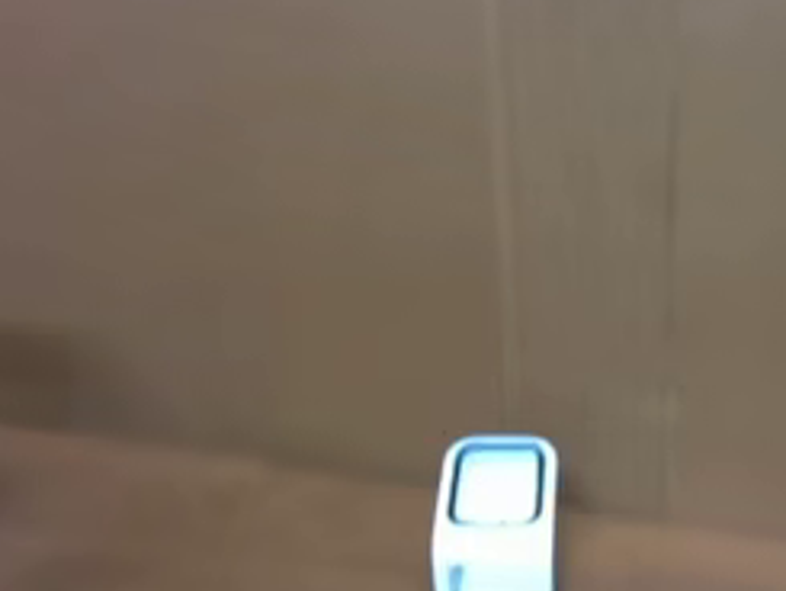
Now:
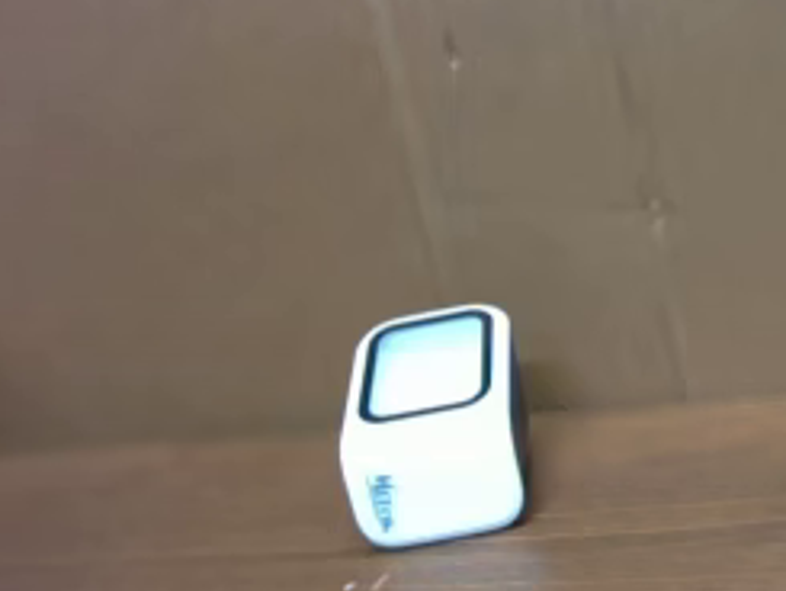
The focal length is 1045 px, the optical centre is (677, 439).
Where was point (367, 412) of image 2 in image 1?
[452, 514]
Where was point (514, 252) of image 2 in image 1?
[565, 398]
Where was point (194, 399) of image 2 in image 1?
[288, 434]
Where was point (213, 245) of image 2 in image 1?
[333, 336]
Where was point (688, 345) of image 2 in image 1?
[674, 483]
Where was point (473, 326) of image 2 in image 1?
[531, 457]
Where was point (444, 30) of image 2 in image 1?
[546, 244]
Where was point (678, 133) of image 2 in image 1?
[698, 350]
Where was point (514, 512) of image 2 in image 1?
out of view
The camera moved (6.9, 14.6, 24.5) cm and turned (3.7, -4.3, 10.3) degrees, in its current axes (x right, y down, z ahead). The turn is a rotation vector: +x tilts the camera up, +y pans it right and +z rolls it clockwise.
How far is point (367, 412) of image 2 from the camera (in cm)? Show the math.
Match in image 1: (452, 514)
Lens distortion: small
Corrected for the turn = (452, 514) rotated by (-3.7, 4.3, -10.3) degrees = (554, 612)
Disparity in y = 612 - 412 = 200 px
Pixels from centre = 612 - 439 = 173 px
Depth = (focal length * move down - pixels from centre * move ahead) / disparity = (1045 * 14.6 - 173 * 24.5) / 200 = (15257 - 4238.5) / 200 = 11018.5 / 200 = 55.1 cm
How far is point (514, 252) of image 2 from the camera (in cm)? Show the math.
Match in image 1: (565, 398)
Lens distortion: small
Corrected for the turn = (565, 398) rotated by (-3.7, 4.3, -10.3) degrees = (644, 479)
Disparity in y = 479 - 252 = 227 px
Pixels from centre = 479 - 439 = 40 px
Depth = (focal length * move down - pixels from centre * move ahead) / disparity = (1045 * 14.6 - 40 * 24.5) / 227 = (15257 - 980) / 227 = 14277 / 227 = 62.9 cm
